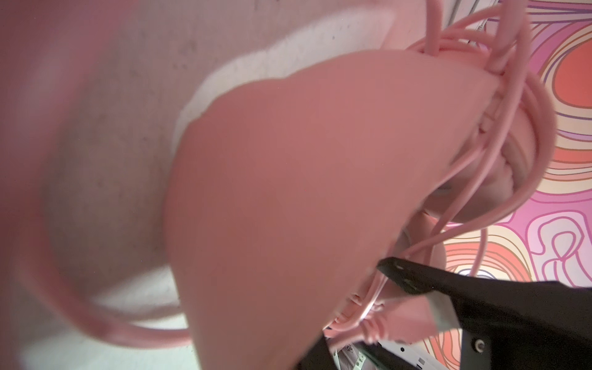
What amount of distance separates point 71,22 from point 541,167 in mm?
162

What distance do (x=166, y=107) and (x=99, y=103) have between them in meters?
0.011

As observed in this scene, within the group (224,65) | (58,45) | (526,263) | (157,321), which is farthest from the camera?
(526,263)

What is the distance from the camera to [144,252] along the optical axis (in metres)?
0.064

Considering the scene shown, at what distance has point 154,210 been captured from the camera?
0.193ft

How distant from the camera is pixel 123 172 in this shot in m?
0.048

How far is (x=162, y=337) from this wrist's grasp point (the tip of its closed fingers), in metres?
0.059

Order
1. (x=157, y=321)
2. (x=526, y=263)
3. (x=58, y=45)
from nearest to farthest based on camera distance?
(x=58, y=45)
(x=157, y=321)
(x=526, y=263)

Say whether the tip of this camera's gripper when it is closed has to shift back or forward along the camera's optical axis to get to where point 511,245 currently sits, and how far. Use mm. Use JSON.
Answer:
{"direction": "forward", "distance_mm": 434}

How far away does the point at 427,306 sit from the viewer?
0.323 feet

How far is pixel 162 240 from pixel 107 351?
0.045m

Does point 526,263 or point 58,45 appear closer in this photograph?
point 58,45

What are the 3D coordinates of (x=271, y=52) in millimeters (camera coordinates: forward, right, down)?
(61, -8, -36)

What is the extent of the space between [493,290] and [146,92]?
14.0cm

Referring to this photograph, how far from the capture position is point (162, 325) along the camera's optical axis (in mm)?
89

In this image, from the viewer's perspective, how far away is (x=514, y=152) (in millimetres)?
95

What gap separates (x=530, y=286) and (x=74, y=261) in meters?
0.159

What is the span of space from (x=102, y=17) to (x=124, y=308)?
78 millimetres

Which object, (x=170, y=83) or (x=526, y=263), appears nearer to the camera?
(x=170, y=83)

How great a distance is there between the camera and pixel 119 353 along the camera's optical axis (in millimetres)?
77

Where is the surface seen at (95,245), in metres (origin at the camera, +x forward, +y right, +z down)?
(0.051, -0.050, 0.015)

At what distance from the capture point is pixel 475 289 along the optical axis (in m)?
0.091

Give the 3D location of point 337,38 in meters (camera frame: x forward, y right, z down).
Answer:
(0.080, 0.015, -0.052)

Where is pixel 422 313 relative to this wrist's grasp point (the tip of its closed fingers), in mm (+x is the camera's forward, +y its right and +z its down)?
(4, 60, 7)

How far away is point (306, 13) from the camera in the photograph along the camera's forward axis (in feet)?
0.210

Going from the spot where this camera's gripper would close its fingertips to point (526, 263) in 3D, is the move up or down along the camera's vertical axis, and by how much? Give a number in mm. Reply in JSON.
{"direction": "down", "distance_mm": 139}

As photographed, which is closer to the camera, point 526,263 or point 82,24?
point 82,24
